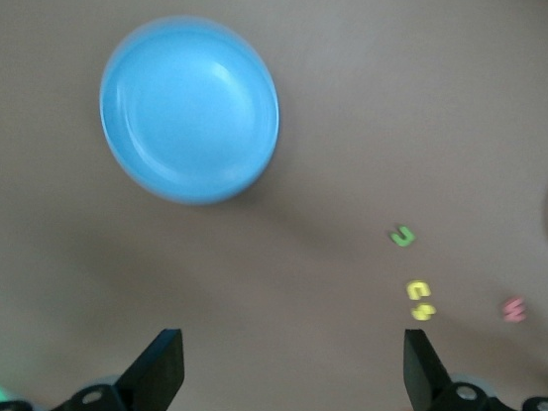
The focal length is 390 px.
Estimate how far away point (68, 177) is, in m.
0.465
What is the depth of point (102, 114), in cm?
42.5
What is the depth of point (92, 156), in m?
0.461
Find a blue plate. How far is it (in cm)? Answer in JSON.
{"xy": [190, 116], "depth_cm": 44.9}
